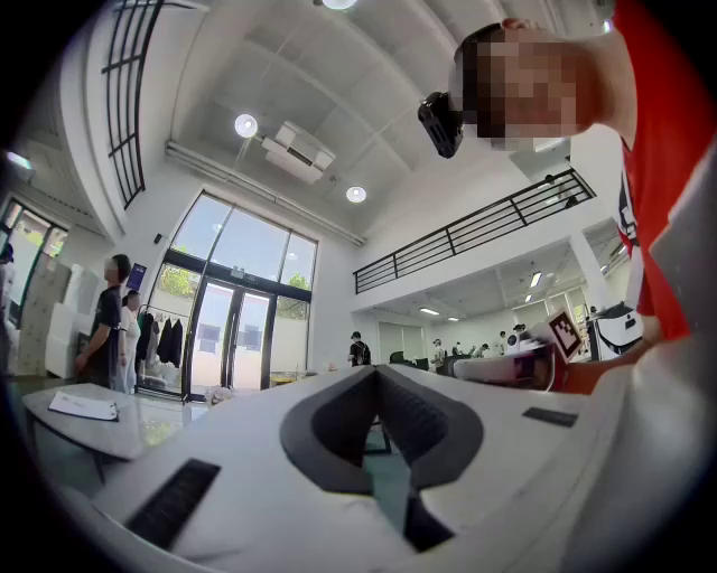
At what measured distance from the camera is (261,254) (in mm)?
3590

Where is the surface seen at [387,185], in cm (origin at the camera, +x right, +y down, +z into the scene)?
(62.8, -281.5, 445.0)

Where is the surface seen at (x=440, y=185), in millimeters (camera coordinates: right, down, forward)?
(1875, -2434, 3662)

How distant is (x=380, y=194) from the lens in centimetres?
471.7

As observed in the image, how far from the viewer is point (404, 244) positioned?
4.098m

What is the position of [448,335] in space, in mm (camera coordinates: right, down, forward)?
(3437, 2157, 6410)

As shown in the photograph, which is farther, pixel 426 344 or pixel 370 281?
pixel 426 344

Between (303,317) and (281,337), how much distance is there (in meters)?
0.708

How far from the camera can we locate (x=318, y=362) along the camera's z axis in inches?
139.37

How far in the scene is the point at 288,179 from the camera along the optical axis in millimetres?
4012

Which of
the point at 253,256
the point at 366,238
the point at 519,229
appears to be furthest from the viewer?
the point at 366,238

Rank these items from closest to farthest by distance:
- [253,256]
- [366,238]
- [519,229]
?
1. [519,229]
2. [253,256]
3. [366,238]

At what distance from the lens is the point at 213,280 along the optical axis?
8.816ft

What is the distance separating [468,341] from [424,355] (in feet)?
6.463

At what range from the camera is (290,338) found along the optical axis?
11.555ft

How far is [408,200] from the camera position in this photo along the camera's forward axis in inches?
169.14

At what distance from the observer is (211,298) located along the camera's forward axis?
2.601 m

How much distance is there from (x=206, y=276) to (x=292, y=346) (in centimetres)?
231.5

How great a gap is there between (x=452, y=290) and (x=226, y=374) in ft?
16.849

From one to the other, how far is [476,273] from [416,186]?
2.995 meters

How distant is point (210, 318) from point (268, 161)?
3.854 meters

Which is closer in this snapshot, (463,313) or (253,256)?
(253,256)
